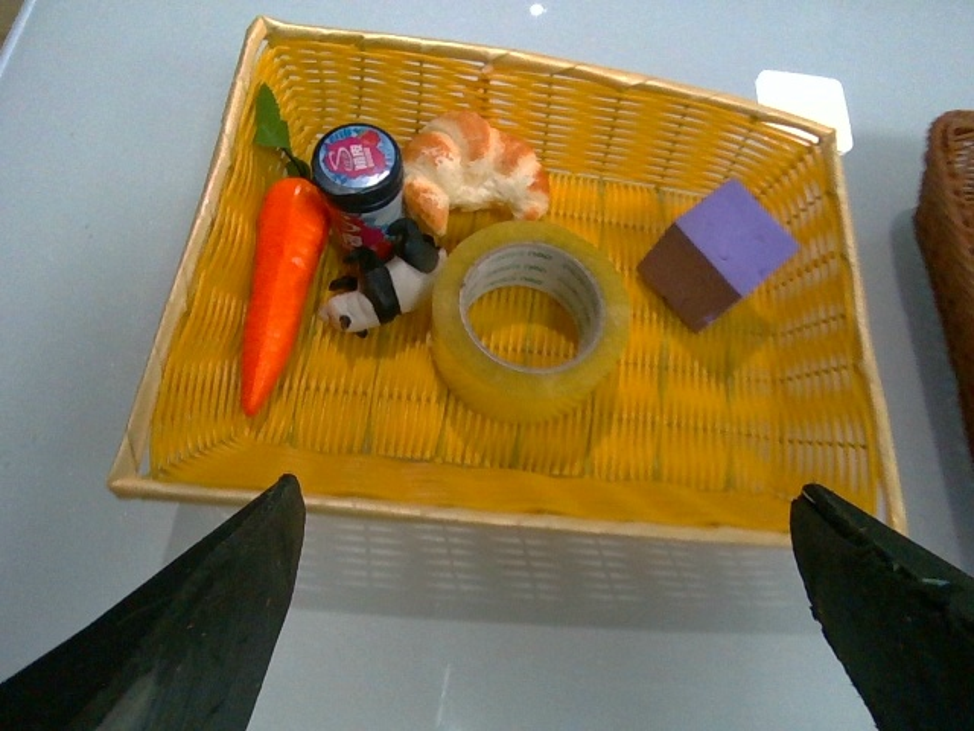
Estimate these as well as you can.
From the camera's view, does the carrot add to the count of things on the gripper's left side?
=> yes
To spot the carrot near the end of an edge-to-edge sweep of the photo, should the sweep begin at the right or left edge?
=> right
